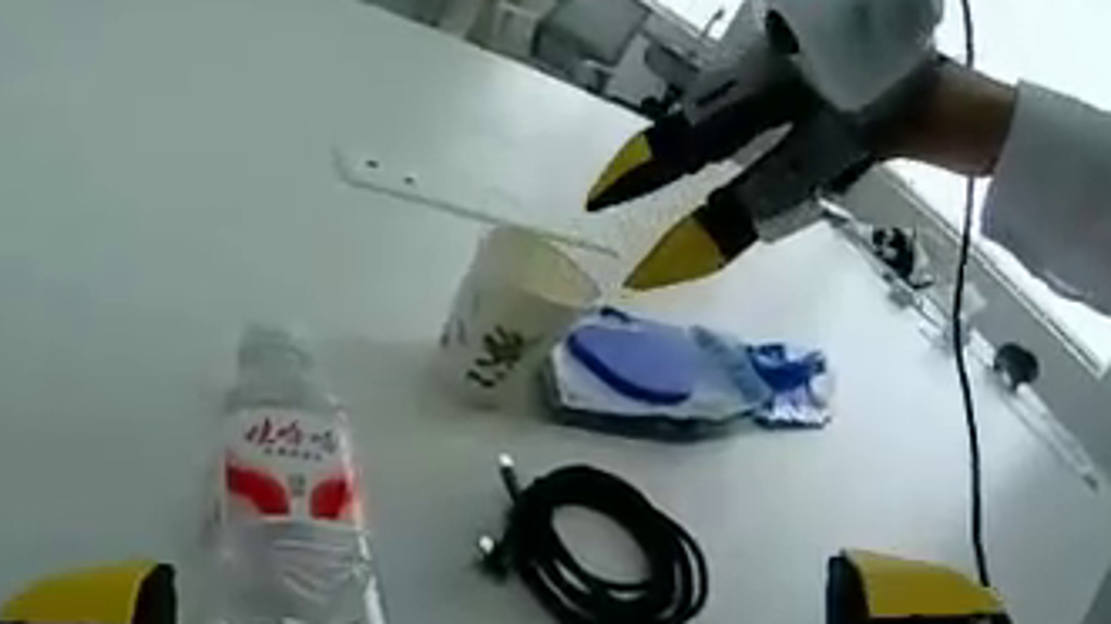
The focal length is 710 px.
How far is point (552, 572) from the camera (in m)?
0.29
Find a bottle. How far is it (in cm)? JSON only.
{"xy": [290, 575], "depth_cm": 19.3}
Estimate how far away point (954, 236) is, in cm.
222.2
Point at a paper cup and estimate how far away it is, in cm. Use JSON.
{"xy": [521, 296], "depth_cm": 34.9}
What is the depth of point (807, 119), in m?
0.31
